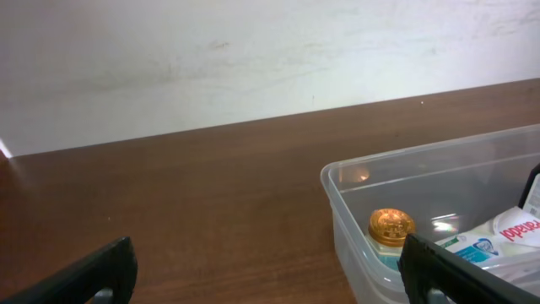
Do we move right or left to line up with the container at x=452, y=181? right
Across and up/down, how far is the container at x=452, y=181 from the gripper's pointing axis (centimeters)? right: 19.2 centimeters, then down: 8.1 centimeters
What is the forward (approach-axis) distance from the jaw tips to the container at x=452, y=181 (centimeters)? 17.3 centimeters
